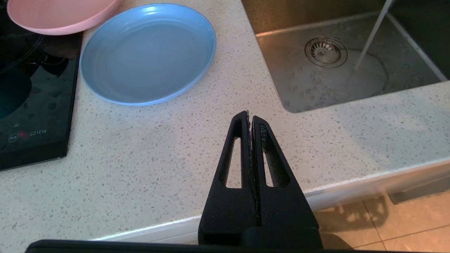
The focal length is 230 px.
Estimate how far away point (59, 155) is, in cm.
28.6
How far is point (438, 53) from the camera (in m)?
0.567
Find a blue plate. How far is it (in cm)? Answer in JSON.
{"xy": [148, 52], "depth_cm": 37.8}
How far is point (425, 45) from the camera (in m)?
0.596
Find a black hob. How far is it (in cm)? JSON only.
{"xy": [31, 105], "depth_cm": 32.7}
